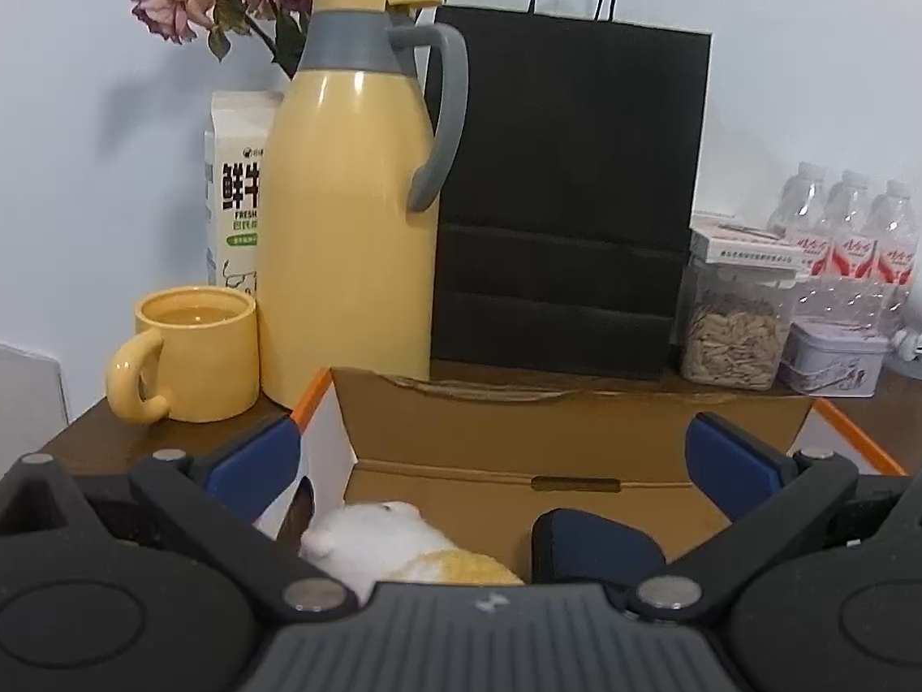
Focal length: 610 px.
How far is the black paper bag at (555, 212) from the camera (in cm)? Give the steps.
Actual span ≈ 32.6 cm
Endpoints: (540, 369), (575, 18)
Span in pixels = √((575 − 540)² + (369 − 18)²) = 353 px
Depth = focal length × actual span / span in pixels = 610 × 32.6 / 353 = 56.3 cm
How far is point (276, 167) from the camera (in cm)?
40.2
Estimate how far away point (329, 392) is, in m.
0.341
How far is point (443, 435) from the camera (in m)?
0.368
